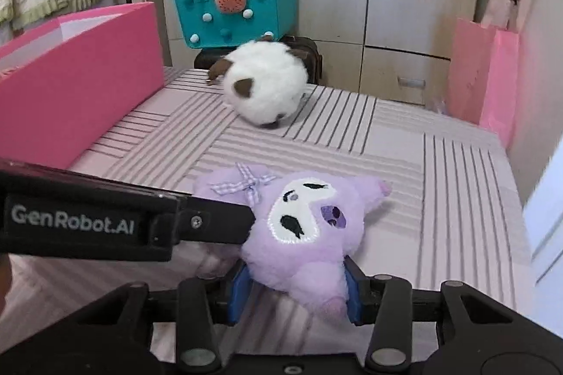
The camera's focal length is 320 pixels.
**Seen through the back of a slide of this image, which side holds the pink box at pixel (58, 87), right or left?**
right

**Would a gripper starting at the left edge of the image have more or less risk of hitting the pink paper bag at pixel (485, 73) than one at the right edge?**
less

**Would the pink box at pixel (58, 87) appear on the right or left if this photo were shown unmirrored?**
left

**Suppose someone stood far beyond both objects, looking straight back toward the camera. Which would be farther from them, the purple plush toy at pixel (309, 239) or the fluffy white plush at pixel (266, 87)?**
the purple plush toy

